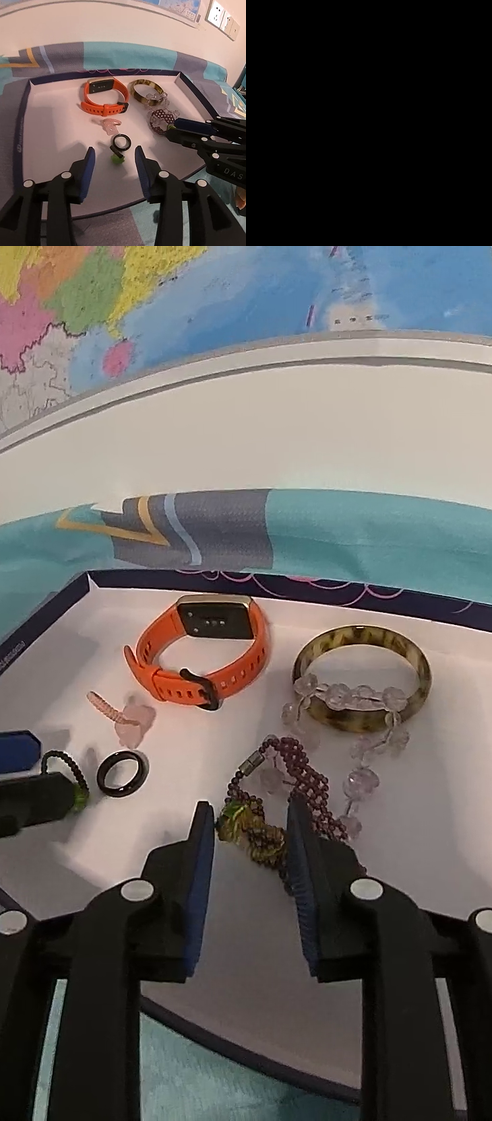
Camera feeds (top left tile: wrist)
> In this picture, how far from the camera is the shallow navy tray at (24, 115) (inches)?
5.1 in
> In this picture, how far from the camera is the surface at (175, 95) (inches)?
9.6 in
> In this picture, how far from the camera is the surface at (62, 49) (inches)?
8.3 in
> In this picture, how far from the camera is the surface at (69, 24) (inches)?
7.4 in
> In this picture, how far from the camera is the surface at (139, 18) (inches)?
8.7 in
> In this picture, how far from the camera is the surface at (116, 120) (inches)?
6.7 in
